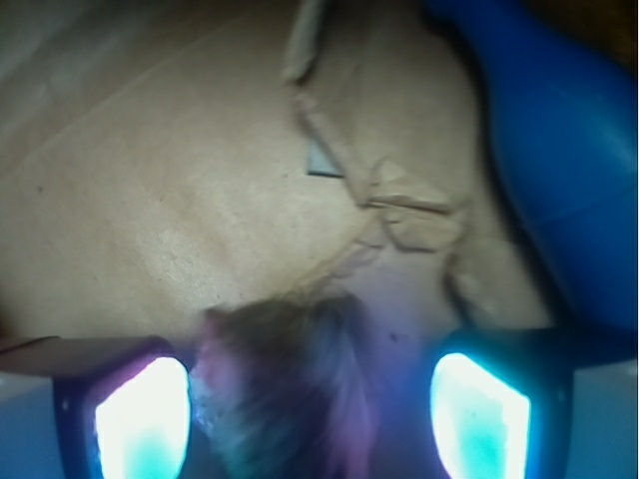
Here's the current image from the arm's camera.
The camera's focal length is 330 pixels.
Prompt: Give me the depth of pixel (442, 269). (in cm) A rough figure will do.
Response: 7

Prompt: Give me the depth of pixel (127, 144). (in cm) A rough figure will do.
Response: 8

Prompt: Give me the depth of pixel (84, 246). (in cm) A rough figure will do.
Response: 7

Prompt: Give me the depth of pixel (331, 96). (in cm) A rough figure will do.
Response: 8

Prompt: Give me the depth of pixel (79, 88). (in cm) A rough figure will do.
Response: 8

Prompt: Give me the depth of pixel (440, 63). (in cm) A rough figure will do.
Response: 8

